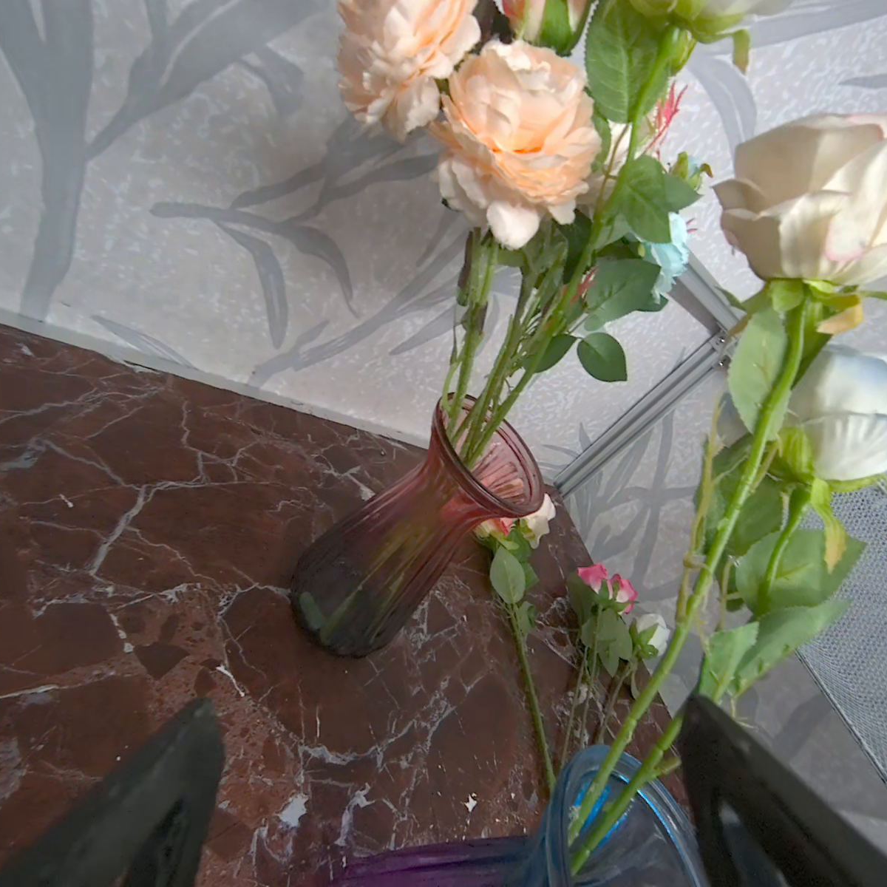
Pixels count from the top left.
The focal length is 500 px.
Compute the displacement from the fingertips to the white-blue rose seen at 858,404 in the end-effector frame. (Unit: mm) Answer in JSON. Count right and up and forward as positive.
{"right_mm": 173, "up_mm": 7, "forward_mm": 131}
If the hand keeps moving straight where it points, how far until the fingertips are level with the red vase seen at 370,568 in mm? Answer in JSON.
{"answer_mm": 233}
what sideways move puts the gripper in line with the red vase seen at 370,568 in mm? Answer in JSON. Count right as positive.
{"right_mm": -59}
